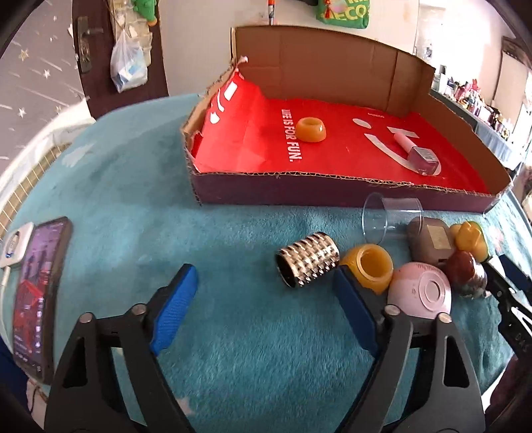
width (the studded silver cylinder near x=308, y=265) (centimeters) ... 2.4
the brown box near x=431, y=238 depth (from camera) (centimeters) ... 11.7
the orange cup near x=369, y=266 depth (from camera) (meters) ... 0.112
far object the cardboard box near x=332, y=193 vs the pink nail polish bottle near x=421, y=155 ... pink nail polish bottle
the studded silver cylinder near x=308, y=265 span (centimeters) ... 3.7
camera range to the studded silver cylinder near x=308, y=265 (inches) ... 4.2
